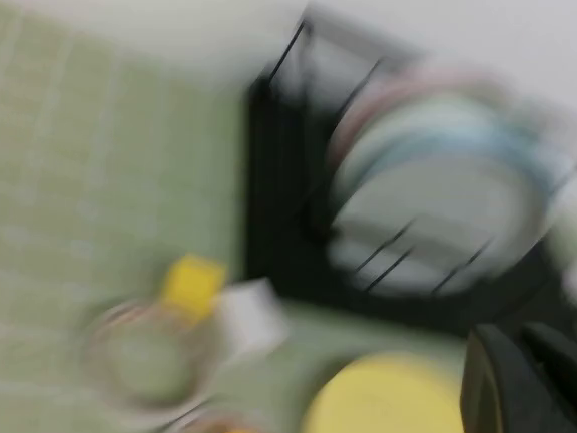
If you stretched a string from the surface at (86,90) straight to the surface at (108,282), how long would it be?
A. 9.9cm
B. 21.6cm
B. 21.6cm

In this picture, how far from the camera is the surface at (202,330)?
A. 99.5cm
B. 22.1cm
C. 46.8cm
C. 46.8cm

Please give distance of the surface at (431,354) from the surface at (120,418).
A. 32.1cm
B. 64.0cm
A. 32.1cm

